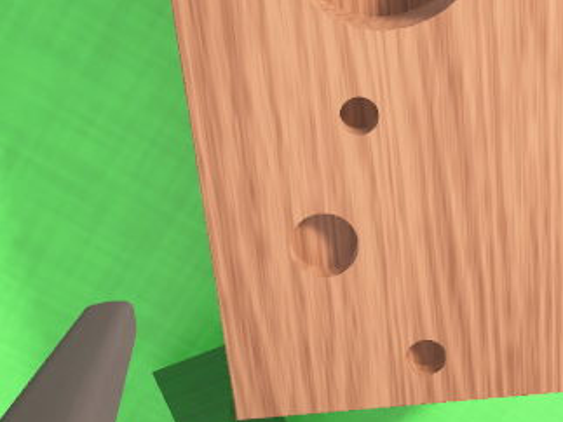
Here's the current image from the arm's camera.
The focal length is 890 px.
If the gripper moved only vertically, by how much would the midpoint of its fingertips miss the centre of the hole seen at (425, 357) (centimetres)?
6.4cm
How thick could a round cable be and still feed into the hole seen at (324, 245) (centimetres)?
1.7cm
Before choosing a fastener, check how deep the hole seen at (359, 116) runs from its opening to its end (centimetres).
0.6cm
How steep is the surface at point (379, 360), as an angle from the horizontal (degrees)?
0°
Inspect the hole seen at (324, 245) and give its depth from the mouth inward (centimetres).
0.6cm
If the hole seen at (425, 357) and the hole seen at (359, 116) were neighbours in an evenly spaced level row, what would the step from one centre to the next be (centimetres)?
6.7cm
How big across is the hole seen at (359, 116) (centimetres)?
0.9cm
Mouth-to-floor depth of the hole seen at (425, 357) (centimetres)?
0.5cm
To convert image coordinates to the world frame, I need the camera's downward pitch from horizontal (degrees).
68°
